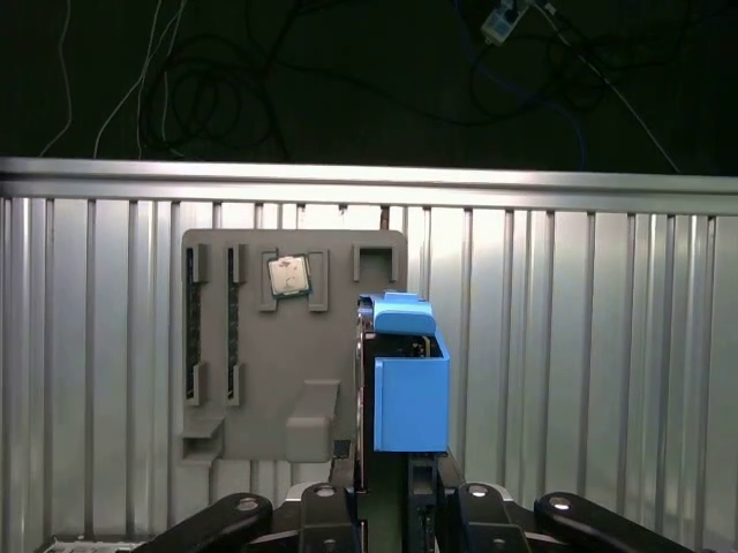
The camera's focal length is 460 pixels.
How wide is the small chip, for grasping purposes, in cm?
About 3.4 centimetres.
